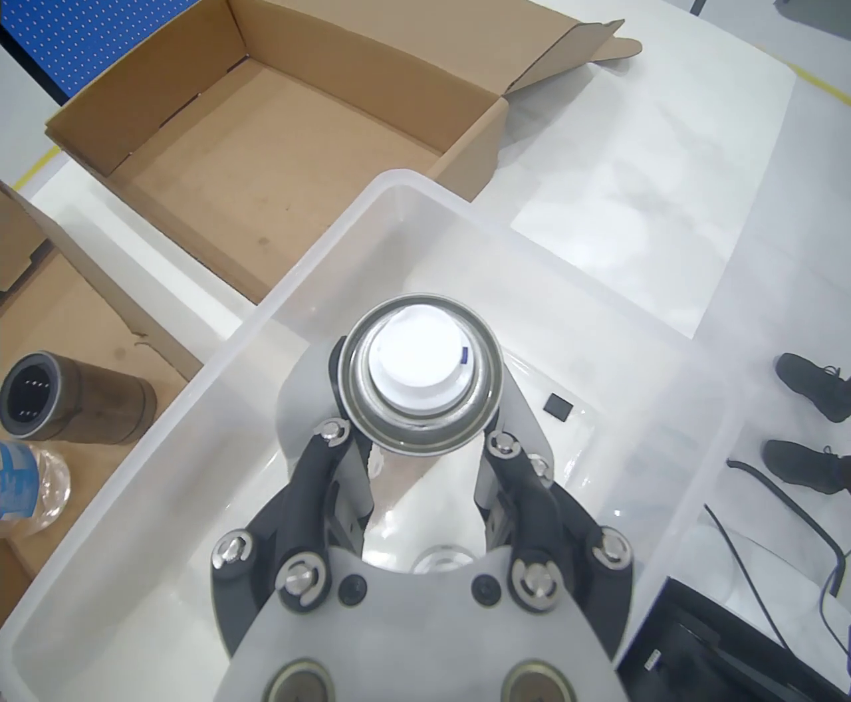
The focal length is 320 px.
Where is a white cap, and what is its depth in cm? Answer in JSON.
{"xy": [421, 354], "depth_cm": 8.6}
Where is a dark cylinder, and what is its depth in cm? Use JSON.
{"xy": [120, 413], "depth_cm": 19.9}
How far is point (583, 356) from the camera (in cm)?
18.6
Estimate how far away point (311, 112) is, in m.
0.299
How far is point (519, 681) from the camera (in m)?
0.046
